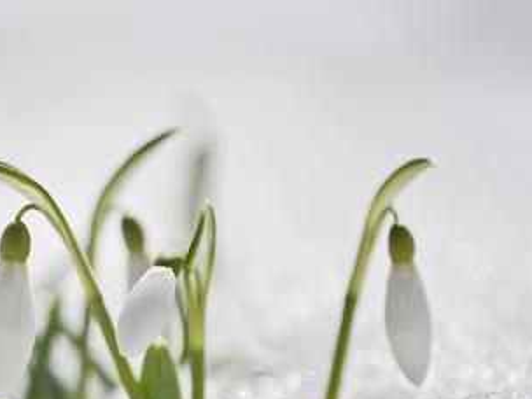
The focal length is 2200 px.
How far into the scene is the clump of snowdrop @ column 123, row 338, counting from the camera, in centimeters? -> 31.4 cm
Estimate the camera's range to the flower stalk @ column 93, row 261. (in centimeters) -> 36.0 cm
